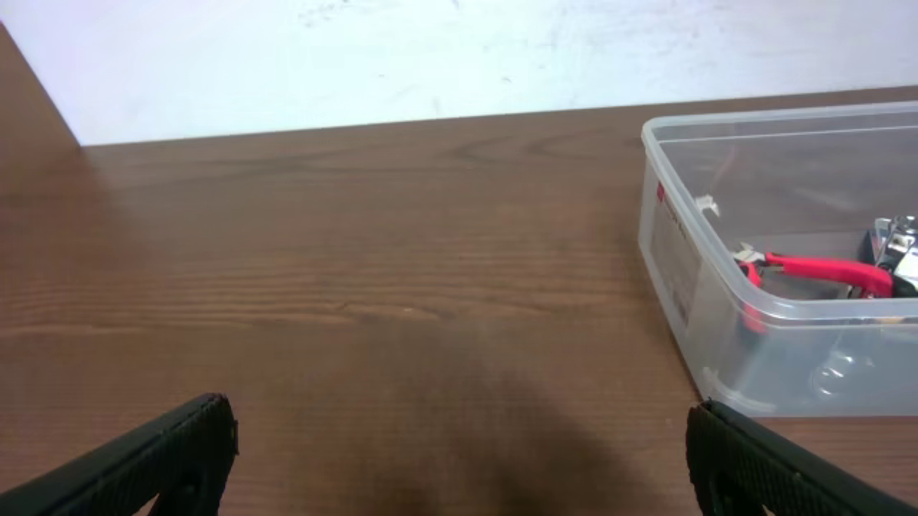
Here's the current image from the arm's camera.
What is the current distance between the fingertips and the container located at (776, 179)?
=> The gap is 346 mm.
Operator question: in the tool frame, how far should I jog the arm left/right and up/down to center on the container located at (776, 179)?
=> You'd move 229 mm right and 24 mm down.
